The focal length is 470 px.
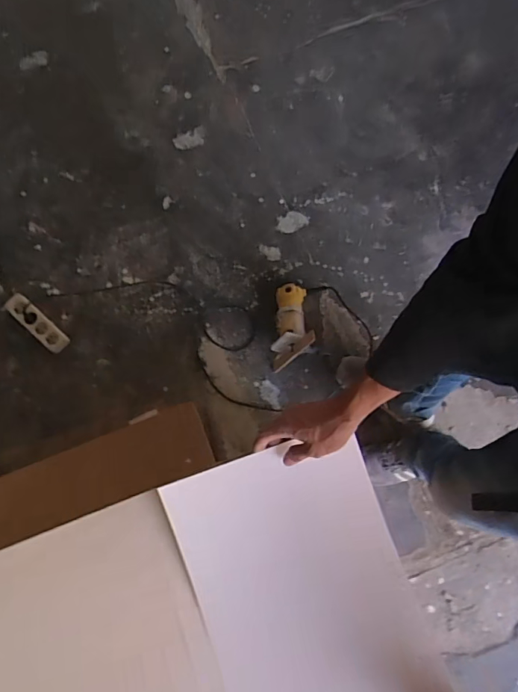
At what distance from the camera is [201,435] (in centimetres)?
124.3

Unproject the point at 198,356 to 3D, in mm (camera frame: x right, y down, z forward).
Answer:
(-170, 30, 1325)

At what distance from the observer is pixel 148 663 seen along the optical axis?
0.642m

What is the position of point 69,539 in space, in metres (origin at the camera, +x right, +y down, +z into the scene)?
(-0.270, 0.276, 0.676)

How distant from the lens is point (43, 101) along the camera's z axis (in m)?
1.459

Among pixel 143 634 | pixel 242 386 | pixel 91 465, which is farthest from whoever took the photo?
pixel 242 386

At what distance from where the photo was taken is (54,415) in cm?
125.7

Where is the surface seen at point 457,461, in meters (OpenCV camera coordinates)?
(0.340, 0.198, 0.813)

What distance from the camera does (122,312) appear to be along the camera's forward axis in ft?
4.427

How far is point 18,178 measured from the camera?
1417mm

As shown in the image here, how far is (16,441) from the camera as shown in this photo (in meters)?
1.222

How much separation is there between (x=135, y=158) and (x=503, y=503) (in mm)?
1367

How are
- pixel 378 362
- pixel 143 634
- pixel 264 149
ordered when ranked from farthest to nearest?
1. pixel 264 149
2. pixel 143 634
3. pixel 378 362

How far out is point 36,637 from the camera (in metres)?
0.634

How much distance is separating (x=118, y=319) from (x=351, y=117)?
0.933m

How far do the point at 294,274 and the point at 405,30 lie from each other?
87.3 centimetres

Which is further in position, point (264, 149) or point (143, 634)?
point (264, 149)

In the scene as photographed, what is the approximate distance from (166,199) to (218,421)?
673mm

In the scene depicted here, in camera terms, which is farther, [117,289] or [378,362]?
[117,289]

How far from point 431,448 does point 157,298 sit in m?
0.826

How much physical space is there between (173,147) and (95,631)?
1.293 meters

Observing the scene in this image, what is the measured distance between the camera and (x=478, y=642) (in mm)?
1158
